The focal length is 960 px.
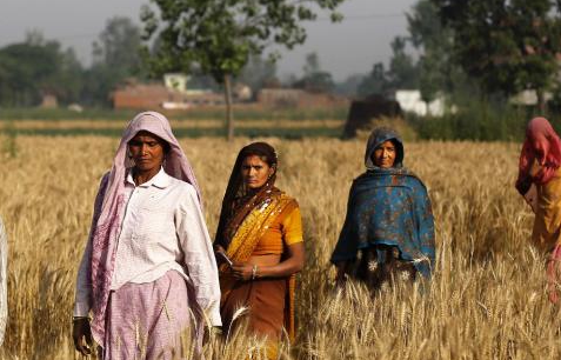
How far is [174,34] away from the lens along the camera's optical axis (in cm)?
3596

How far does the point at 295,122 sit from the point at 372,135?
184 feet

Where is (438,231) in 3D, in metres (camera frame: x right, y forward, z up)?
(1.27, 7.93, -0.42)

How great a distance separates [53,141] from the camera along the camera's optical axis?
2509 centimetres

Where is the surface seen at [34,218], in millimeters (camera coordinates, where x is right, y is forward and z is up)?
(-1816, 7017, -282)

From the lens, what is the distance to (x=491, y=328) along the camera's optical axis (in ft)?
11.2

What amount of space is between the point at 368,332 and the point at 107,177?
118 cm

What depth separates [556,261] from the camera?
643 cm

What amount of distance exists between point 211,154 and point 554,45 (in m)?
33.1

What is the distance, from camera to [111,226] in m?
3.61

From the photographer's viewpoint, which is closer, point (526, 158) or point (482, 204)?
point (526, 158)

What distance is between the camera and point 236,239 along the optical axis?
180 inches

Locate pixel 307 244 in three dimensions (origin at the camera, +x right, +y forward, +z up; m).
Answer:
(0.20, 7.12, -0.47)

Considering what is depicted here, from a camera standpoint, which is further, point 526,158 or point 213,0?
point 213,0

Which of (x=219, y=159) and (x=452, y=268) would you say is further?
(x=219, y=159)

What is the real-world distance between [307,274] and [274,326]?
80.3 inches

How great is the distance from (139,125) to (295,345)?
187 centimetres

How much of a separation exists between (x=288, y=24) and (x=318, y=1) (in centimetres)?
140

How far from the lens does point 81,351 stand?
365 cm

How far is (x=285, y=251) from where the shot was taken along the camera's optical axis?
4591 mm

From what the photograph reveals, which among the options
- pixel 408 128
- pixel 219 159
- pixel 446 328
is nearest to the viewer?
pixel 446 328

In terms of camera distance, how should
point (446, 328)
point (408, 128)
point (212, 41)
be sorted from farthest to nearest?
1. point (212, 41)
2. point (408, 128)
3. point (446, 328)

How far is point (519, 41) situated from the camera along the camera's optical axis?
154 feet
